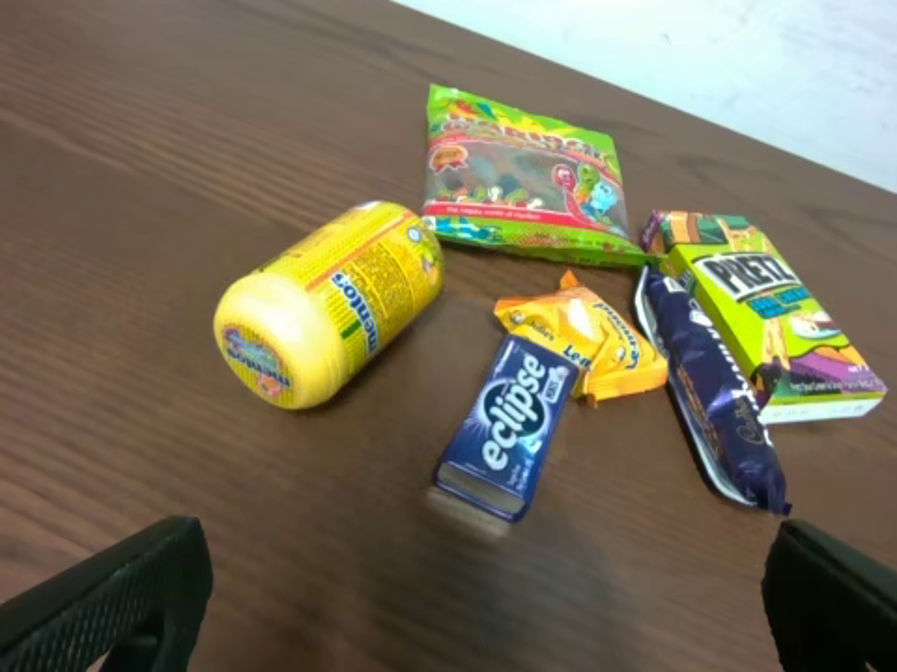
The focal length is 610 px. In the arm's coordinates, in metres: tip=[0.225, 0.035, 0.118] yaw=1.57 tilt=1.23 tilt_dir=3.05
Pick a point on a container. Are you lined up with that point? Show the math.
Container: at (311, 316)
Spot straight below the gripper: below the picture
Gap right in the picture ≈ -0.044 m
Gap up in the picture ≈ 0.115 m
Picture right, in the arm's axes = (cos(yaw), sin(yaw)) = (cos(1.57), sin(1.57)) = (0.001, 1.000)
Picture up, in the arm's axes = (-sin(yaw), cos(yaw)) = (-1.000, 0.001)
Move = gap right × picture right + gap up × picture up = -0.044 × (0.001, 1.000) + 0.115 × (-1.000, 0.001) = (-0.115, -0.044) m
New position = tip + move = (0.225, 0.035) + (-0.115, -0.044) = (0.110, -0.009) m
Length of the move = √((-0.115)² + (-0.044)²) = 0.123 m
Lined up (within 0.02 m)? 0.123 ≥ 0.02, so no
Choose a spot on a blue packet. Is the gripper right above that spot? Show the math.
Blue packet: at (492, 460)
Spot straight below the gripper: below the picture
Gap right in the picture ≈ 0.032 m
Gap up in the picture ≈ 0.086 m
Picture right, in the arm's axes = (cos(yaw), sin(yaw)) = (cos(1.57), sin(1.57)) = (0.001, 1.000)
Picture up, in the arm's axes = (-sin(yaw), cos(yaw)) = (-1.000, 0.001)
Move = gap right × picture right + gap up × picture up = 0.032 × (0.001, 1.000) + 0.086 × (-1.000, 0.001) = (-0.086, 0.032) m
New position = tip + move = (0.225, 0.035) + (-0.086, 0.032) = (0.139, 0.067) m
Length of the move = √((-0.086)² + 0.032²) = 0.092 m
Lined up (within 0.02 m)? 0.092 ≥ 0.02, so no
